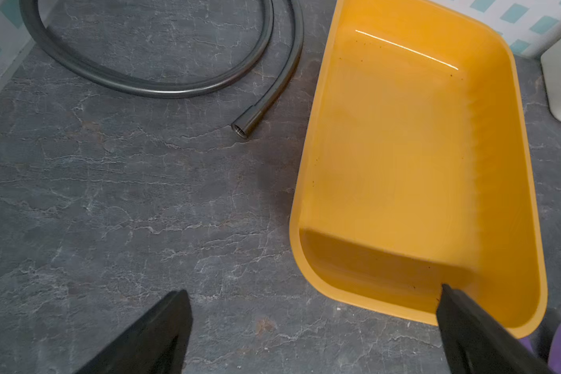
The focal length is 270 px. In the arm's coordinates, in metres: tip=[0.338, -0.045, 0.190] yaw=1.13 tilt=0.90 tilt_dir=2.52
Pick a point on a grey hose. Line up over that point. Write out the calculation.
Grey hose: pixel (166, 90)
Spot straight below the gripper: (268, 292)
Gap right in the image ~ -0.121 m
Gap up in the image ~ 0.185 m
Image right, in the arm's axes = (cos(yaw), sin(yaw)) = (cos(1.13), sin(1.13)) = (0.427, 0.904)
Image up, in the arm's axes = (-sin(yaw), cos(yaw)) = (-0.904, 0.427)
Move = gap right * image right + gap up * image up = -0.121 * (0.427, 0.904) + 0.185 * (-0.904, 0.427) = (-0.219, -0.030) m
New position = tip + move = (0.338, -0.045) + (-0.219, -0.030) = (0.119, -0.075) m
Distance to move = sqrt((-0.219)**2 + (-0.030)**2) = 0.221 m
Lined up to begin with (within 0.02 m)? 0.221 >= 0.02, so no
